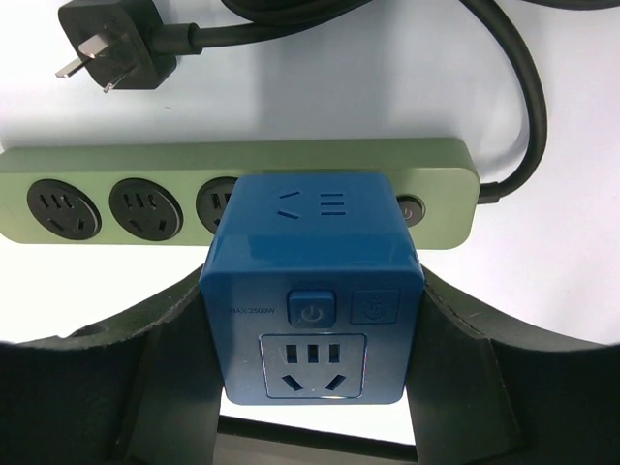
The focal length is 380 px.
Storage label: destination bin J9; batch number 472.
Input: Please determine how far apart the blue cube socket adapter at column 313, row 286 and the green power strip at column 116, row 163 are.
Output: 11cm
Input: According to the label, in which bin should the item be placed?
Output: Bin J9
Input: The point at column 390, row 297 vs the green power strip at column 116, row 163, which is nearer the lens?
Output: the point at column 390, row 297
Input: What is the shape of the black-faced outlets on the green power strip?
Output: The outlets are round.
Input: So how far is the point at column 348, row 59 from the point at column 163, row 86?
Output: 8cm
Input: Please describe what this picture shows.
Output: A gripper with dark fingers holds a blue socket adapter in front of a green power strip, with a black cable and plug lying on a white surface.
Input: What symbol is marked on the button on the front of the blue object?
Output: The button bears a power symbol.
